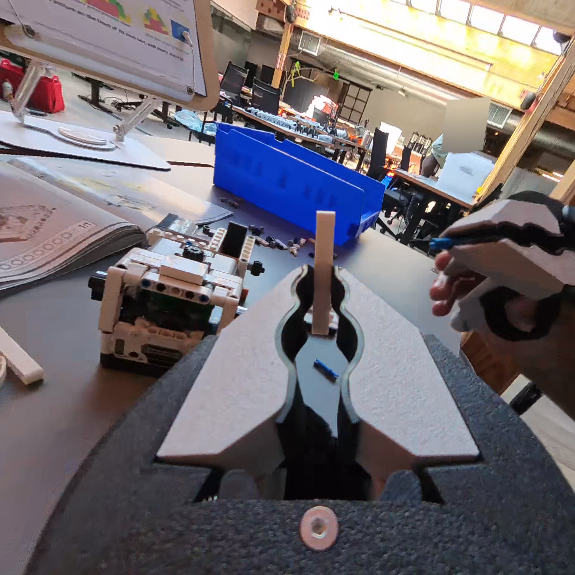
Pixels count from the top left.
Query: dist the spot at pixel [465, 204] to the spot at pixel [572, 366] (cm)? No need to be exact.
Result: 309 cm
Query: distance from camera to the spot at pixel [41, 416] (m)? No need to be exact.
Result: 0.18 m
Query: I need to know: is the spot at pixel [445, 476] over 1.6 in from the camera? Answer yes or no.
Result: yes
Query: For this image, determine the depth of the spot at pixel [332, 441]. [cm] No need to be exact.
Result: 19 cm
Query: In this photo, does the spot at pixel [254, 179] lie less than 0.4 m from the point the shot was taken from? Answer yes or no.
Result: no
